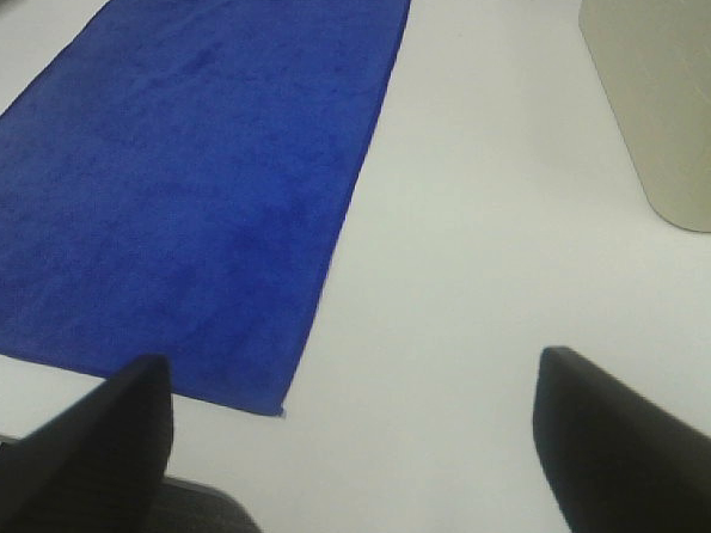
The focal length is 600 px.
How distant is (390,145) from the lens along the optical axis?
1.620 feet

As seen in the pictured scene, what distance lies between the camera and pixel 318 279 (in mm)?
419

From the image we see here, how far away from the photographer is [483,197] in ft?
1.52

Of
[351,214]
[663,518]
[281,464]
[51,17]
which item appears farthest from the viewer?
[51,17]

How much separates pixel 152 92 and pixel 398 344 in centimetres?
32.0

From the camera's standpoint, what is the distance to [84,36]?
0.57 metres

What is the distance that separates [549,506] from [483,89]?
13.87 inches

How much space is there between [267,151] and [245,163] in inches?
0.82

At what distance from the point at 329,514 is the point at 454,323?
0.14m

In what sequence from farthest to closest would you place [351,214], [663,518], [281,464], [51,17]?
[51,17] > [351,214] > [281,464] > [663,518]

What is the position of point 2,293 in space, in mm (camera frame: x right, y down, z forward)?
(-239, 18, 408)

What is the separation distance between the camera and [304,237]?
439 millimetres

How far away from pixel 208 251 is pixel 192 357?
0.271ft

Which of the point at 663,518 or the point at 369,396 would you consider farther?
the point at 369,396

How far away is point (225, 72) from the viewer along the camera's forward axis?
541 millimetres

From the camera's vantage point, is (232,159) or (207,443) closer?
(207,443)

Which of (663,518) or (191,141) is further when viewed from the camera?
(191,141)

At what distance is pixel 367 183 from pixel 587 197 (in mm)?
170

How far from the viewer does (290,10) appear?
1.961 ft

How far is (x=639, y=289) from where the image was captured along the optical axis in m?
0.41

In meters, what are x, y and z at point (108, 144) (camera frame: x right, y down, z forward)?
(-0.203, -0.101, 0.488)

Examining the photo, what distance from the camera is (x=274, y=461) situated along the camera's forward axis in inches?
13.80

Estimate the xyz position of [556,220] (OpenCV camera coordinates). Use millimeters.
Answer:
(150, -35, 450)
